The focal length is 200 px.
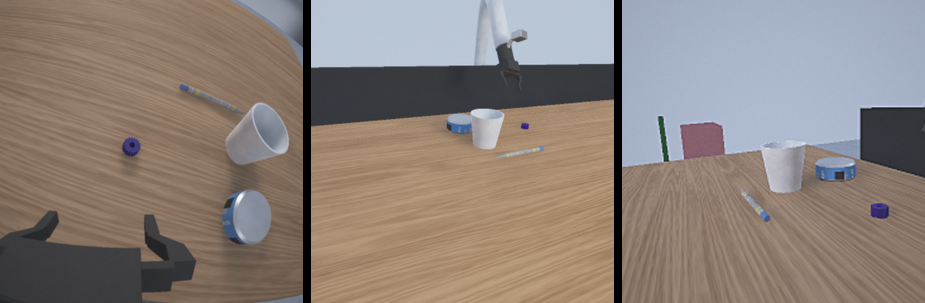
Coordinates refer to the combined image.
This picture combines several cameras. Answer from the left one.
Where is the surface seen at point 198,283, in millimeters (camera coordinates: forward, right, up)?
(229, 69, -183)

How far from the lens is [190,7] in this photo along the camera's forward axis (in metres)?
0.529

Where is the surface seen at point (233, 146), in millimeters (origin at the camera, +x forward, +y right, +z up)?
(304, 135, 8)

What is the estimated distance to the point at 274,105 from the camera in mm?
440

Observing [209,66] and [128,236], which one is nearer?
[128,236]

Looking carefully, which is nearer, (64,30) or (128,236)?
(128,236)

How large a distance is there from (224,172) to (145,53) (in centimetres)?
27.0

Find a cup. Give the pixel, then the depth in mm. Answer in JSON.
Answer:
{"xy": [249, 139], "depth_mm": 263}

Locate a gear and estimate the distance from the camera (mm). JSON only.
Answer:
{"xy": [132, 144], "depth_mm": 270}

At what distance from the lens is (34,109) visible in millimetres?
254

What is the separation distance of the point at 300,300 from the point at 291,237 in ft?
5.606

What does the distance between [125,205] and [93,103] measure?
0.516ft

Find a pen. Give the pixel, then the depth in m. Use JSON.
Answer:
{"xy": [209, 98], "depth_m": 0.352}

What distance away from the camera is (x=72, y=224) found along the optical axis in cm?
21.5

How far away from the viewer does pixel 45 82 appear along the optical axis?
27.5 centimetres

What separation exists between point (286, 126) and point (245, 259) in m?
0.348

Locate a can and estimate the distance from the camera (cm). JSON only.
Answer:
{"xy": [246, 217], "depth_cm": 25.0}

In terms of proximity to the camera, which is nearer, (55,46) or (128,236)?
(128,236)

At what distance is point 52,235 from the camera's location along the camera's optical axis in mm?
202

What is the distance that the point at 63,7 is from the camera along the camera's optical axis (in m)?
0.367

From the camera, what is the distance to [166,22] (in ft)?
1.437
